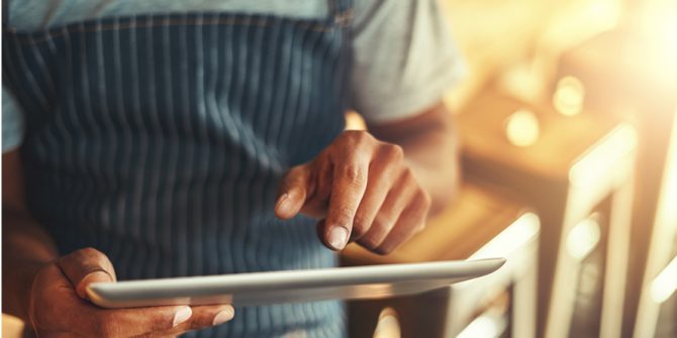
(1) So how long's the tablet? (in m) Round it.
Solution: 0.23 m
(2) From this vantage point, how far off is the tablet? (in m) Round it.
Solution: 0.68 m
